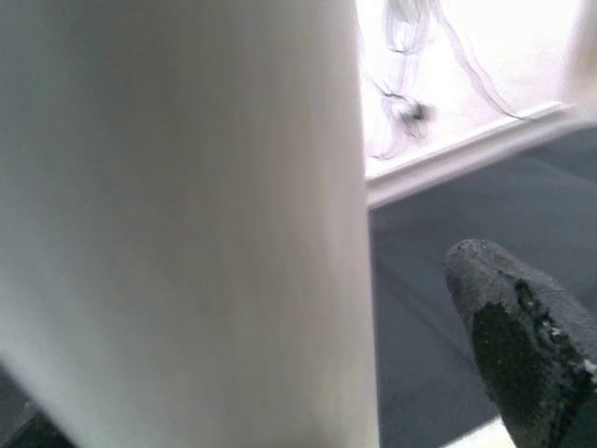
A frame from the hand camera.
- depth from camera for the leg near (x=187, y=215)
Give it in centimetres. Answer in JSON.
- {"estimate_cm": 4}
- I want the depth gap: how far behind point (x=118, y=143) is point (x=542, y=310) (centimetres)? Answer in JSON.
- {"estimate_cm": 2}
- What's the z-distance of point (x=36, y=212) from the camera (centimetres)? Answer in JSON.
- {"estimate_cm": 4}
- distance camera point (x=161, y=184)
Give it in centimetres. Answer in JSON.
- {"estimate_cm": 4}
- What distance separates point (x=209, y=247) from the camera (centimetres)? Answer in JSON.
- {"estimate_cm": 4}
